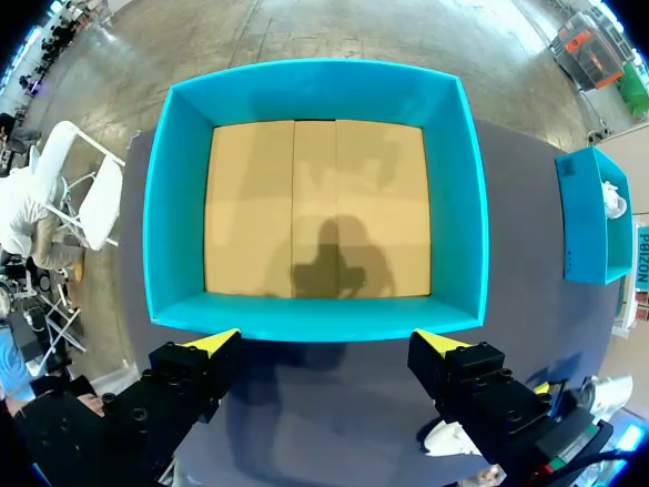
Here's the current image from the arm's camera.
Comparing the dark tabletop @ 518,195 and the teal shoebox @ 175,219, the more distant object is the dark tabletop.
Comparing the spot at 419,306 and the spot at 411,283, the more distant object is the spot at 411,283.
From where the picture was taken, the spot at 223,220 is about 340 mm away.
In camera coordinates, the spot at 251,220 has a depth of 339 mm.
